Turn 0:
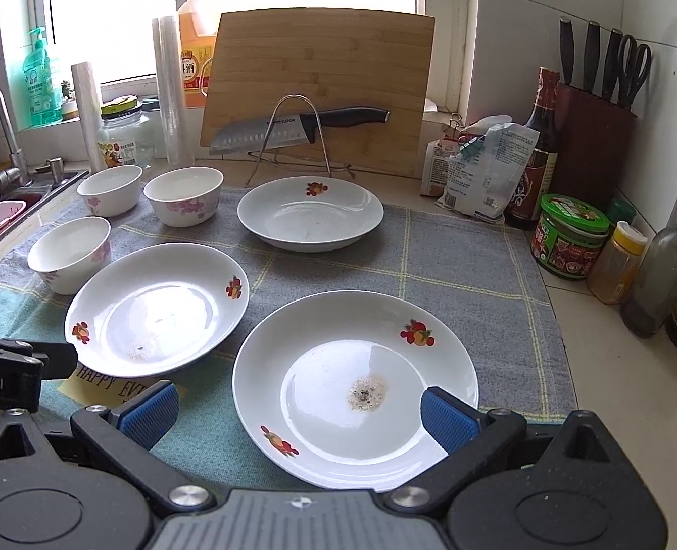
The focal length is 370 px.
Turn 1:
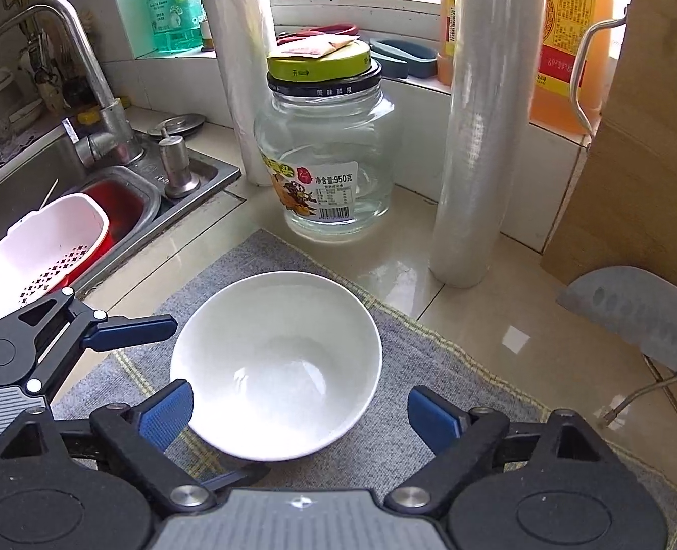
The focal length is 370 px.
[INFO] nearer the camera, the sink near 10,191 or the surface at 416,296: The surface at 416,296.
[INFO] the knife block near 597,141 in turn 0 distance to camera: 420 millimetres.
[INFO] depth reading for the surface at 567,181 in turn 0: 470 millimetres.
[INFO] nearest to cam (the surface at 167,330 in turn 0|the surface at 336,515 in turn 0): The surface at 336,515 in turn 0.
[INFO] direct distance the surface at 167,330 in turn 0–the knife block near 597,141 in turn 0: 594 millimetres.
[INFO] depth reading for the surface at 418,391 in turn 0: 285 millimetres.
